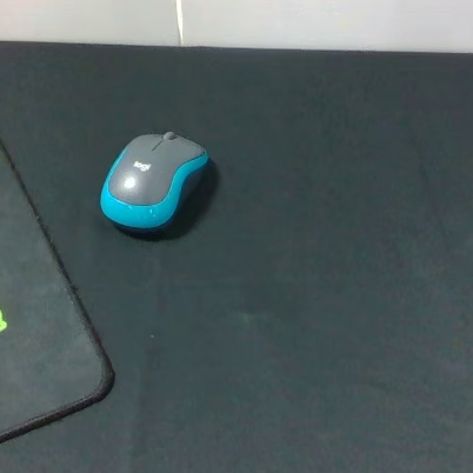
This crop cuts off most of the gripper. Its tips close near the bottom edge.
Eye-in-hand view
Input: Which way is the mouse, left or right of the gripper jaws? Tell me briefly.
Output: Going by the photo, left.
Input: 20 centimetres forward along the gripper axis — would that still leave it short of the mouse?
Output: Yes.
